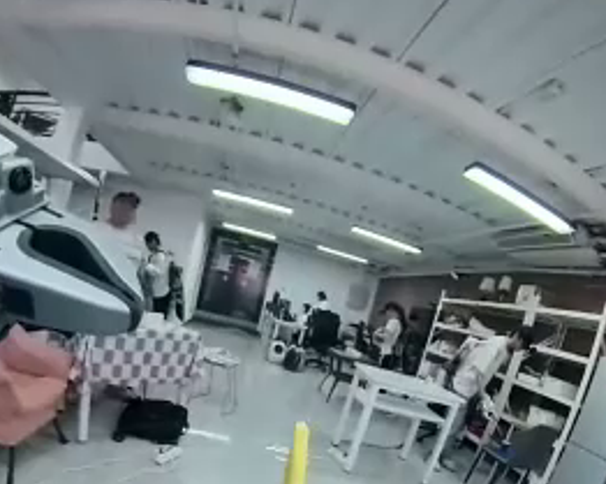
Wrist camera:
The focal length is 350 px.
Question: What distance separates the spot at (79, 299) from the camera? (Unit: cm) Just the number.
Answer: 18.2

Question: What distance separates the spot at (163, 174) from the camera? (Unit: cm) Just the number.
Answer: 695.6

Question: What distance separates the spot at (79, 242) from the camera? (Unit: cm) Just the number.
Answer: 22.1

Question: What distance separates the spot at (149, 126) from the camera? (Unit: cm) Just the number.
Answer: 526.8

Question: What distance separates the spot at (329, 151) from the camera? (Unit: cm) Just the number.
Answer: 517.8

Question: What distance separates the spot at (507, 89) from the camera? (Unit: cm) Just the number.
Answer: 293.4

